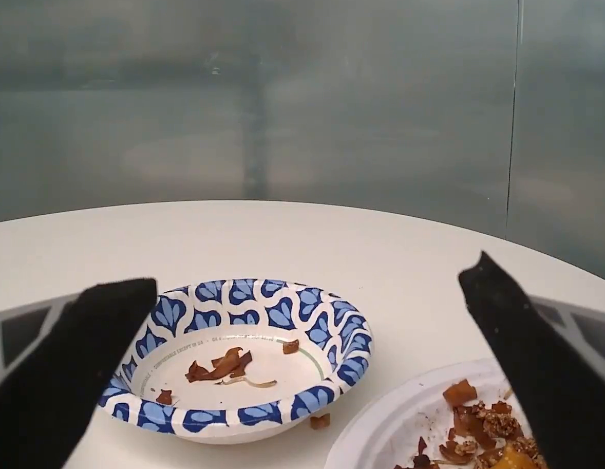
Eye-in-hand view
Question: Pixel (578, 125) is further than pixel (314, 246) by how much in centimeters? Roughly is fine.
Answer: approximately 18 cm

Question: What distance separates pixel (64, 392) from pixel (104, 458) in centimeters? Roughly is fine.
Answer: approximately 24 cm

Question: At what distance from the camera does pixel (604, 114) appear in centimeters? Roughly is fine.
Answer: approximately 78 cm

